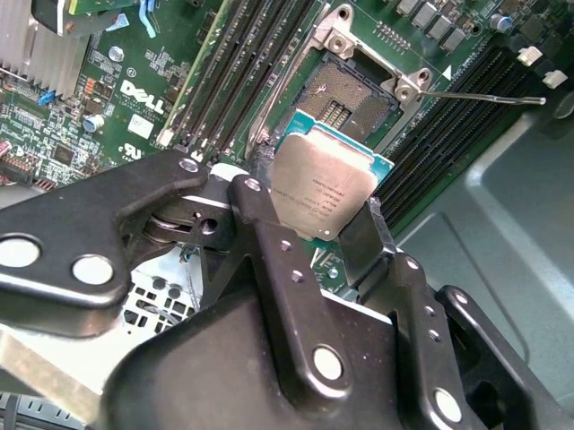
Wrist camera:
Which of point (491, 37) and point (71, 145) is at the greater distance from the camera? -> Point (71, 145)
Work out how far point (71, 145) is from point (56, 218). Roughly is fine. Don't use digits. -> Nineteen centimetres
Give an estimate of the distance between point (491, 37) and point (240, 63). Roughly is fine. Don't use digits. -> Thirteen centimetres
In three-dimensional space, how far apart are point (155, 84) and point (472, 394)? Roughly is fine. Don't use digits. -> Twenty-one centimetres
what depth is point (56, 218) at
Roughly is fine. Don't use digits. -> Seven centimetres
